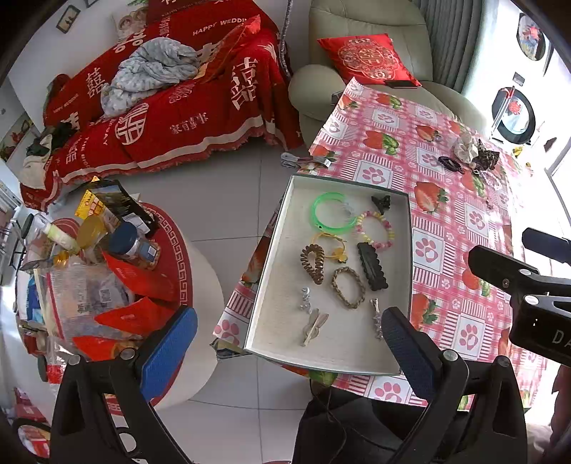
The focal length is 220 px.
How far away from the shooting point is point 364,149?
43.6 centimetres

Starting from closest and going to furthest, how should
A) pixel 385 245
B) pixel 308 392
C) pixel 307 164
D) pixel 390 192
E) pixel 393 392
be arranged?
1. pixel 393 392
2. pixel 385 245
3. pixel 390 192
4. pixel 307 164
5. pixel 308 392

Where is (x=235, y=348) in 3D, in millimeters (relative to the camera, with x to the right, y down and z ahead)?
(-77, 153, 292)

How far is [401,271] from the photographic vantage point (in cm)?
30.8

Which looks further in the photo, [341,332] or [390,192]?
[390,192]

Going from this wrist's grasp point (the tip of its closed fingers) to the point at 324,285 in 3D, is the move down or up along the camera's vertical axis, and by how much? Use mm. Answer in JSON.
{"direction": "down", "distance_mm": 25}

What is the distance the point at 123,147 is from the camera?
0.960 meters

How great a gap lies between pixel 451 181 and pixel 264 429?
3.380ft

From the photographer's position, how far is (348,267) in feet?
1.056

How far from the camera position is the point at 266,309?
0.308 meters

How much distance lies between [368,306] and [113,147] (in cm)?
151.6

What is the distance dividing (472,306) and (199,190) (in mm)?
1232

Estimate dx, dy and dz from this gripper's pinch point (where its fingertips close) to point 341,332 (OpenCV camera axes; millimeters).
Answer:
(75, 89, 153)

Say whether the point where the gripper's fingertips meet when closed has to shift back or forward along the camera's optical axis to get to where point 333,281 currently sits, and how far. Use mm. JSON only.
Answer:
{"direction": "forward", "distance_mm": 179}

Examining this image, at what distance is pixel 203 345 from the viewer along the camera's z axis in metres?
0.586

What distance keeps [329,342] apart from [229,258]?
2.434 ft

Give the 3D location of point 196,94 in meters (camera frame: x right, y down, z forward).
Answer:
(-0.454, -0.742, 0.836)

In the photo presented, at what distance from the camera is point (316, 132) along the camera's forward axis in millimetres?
795

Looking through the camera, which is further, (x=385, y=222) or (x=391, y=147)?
(x=391, y=147)

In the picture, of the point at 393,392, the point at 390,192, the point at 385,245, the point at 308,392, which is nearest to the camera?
the point at 393,392

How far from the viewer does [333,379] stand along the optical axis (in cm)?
25.8

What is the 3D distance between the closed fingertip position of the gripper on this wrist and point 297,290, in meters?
0.188

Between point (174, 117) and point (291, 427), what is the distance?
1514mm

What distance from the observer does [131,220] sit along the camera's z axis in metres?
0.522

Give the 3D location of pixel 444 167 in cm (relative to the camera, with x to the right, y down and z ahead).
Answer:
(37.6, -18.4, 40.7)

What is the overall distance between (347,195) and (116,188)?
1.791 feet

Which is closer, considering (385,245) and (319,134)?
(385,245)
